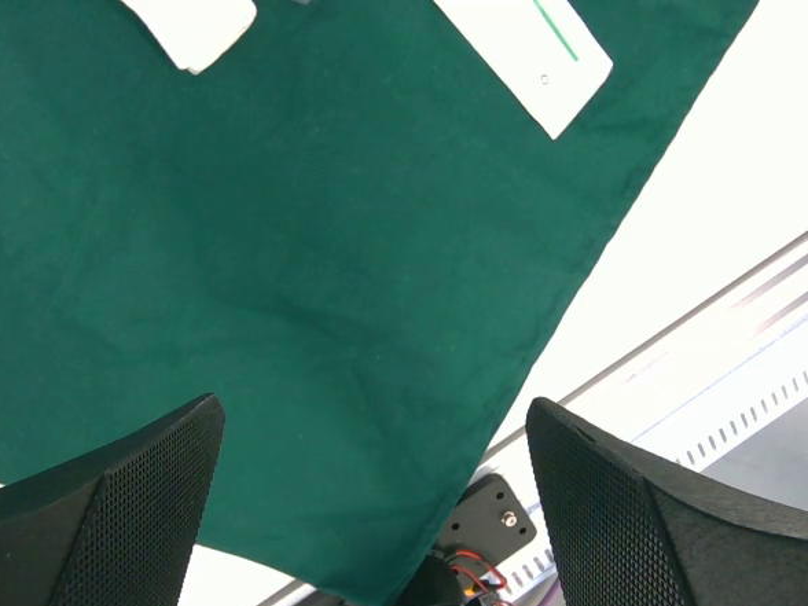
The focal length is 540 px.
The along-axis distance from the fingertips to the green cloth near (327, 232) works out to 174 mm.
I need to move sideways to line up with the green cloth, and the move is 30 mm to the left.
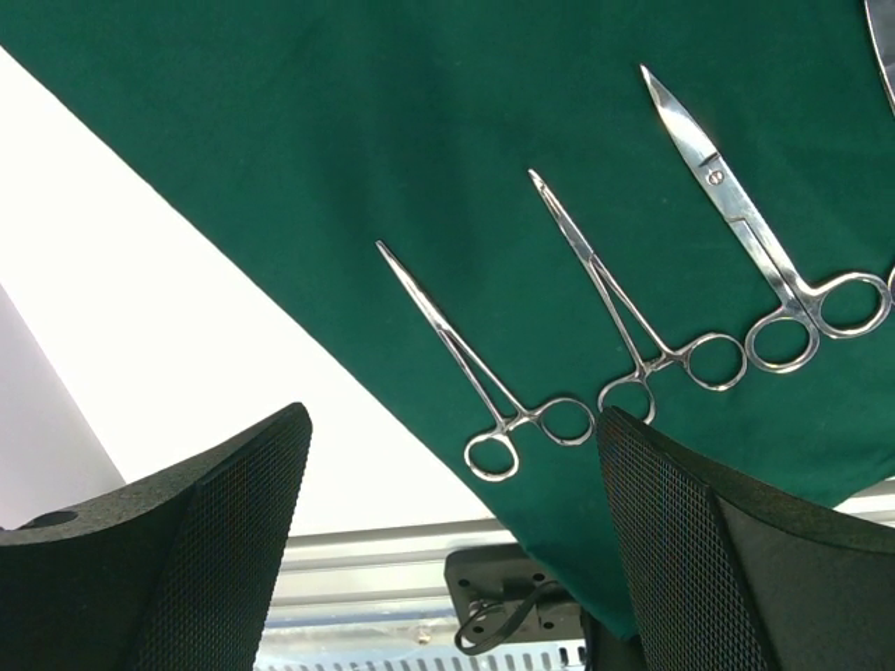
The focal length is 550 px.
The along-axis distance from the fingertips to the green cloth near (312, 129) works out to 103 mm.
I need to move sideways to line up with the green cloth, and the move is 51 mm to the left.
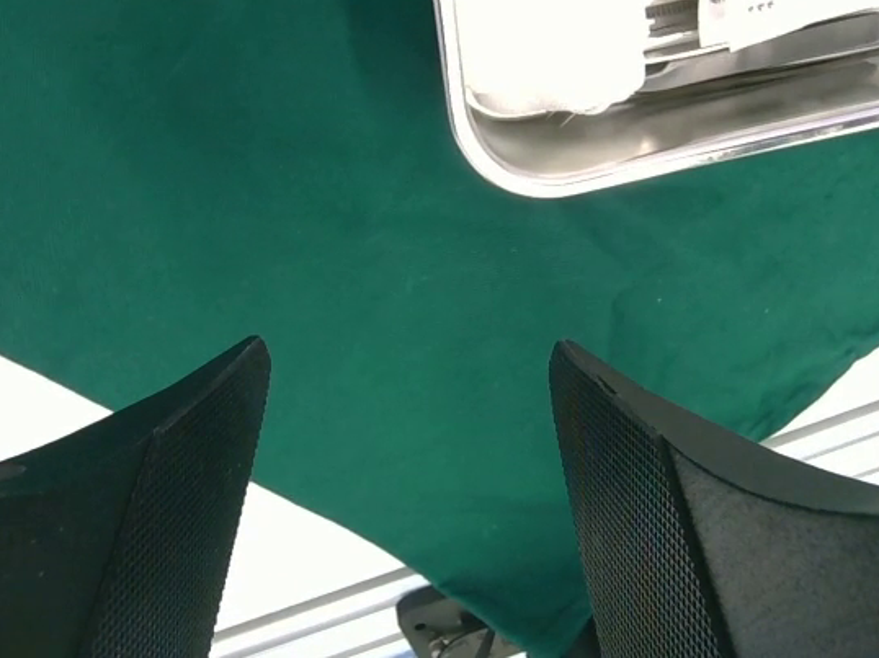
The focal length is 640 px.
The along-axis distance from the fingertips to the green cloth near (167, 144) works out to 74 mm.
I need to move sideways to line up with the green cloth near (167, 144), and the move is 75 mm to the left.
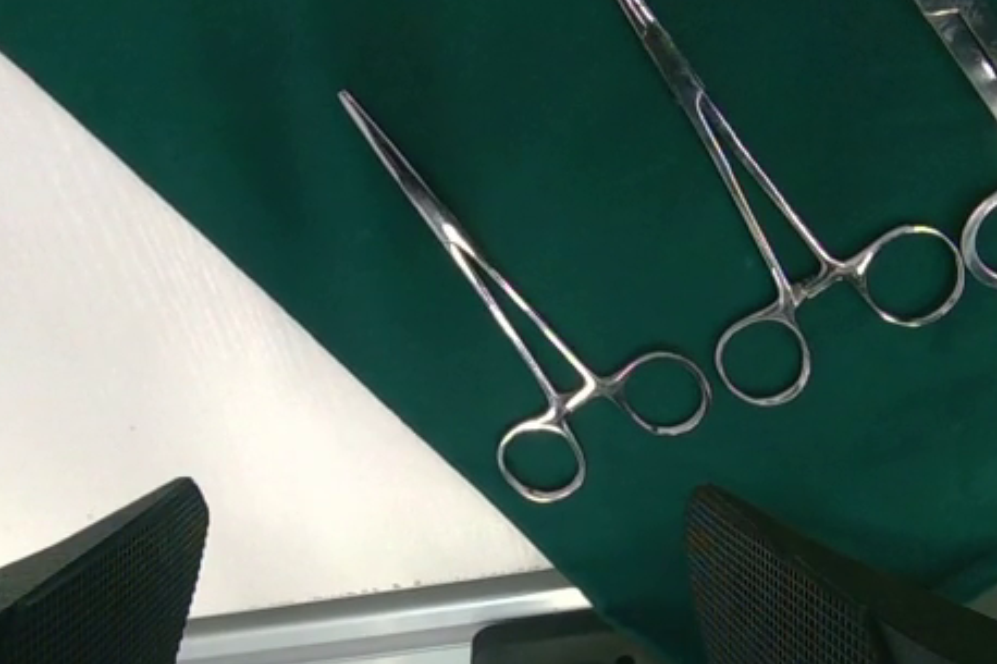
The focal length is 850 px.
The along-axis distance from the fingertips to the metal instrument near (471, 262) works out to 85 mm.
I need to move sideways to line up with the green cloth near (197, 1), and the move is 57 mm to the left.
